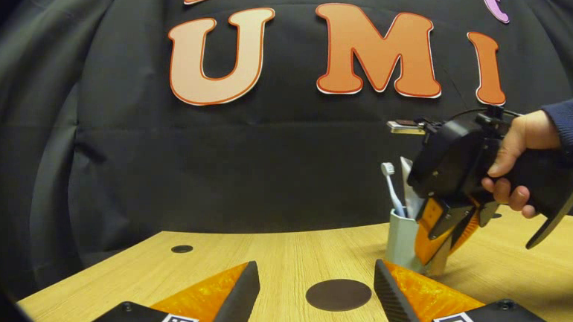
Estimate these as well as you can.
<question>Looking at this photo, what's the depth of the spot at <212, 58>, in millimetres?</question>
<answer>Estimated at 585 mm.</answer>
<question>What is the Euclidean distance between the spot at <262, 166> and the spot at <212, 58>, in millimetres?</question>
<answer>~373 mm</answer>
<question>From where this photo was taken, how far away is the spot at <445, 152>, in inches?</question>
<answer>Depth: 7.2 in.</answer>
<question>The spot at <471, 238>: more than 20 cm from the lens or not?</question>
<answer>Yes</answer>
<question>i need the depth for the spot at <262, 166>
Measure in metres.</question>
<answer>The spot at <262, 166> sits about 0.635 m away.</answer>
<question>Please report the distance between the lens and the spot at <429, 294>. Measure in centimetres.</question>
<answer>The spot at <429, 294> sits about 8.9 cm away.</answer>
